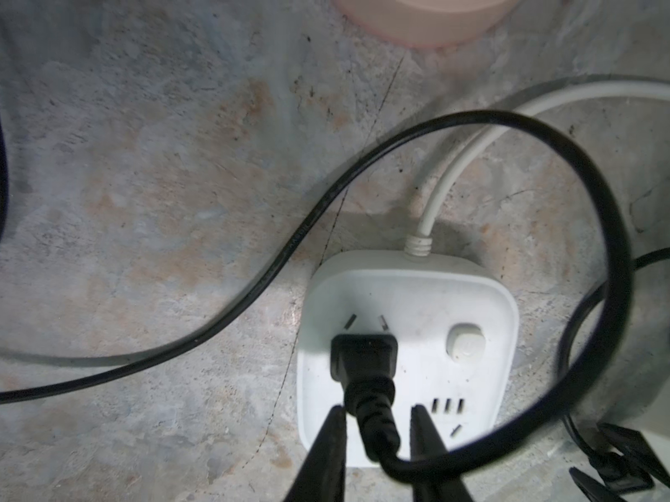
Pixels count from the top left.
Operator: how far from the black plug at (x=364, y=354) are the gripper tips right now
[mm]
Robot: 21
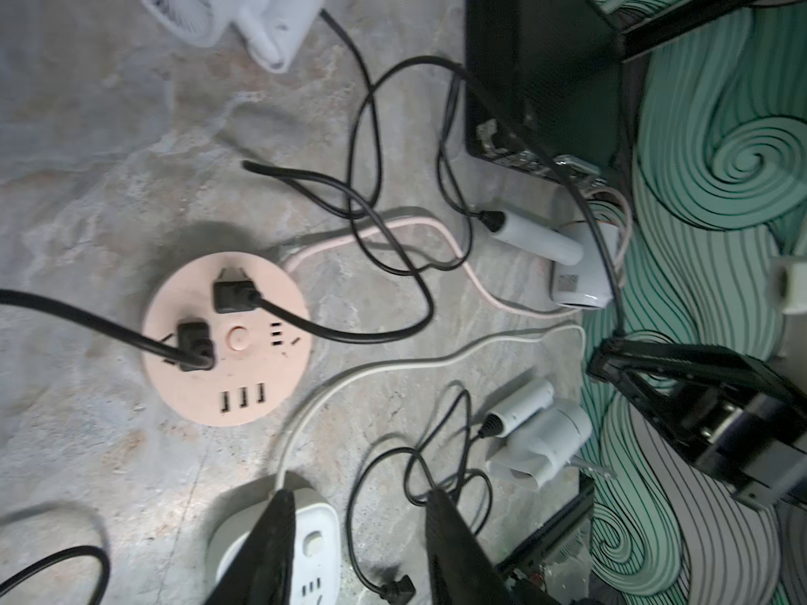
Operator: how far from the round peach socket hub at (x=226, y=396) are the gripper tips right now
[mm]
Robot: 155
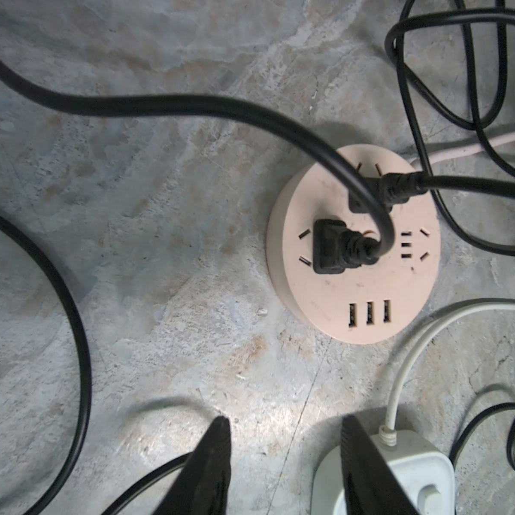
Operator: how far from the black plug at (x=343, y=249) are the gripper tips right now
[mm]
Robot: 73
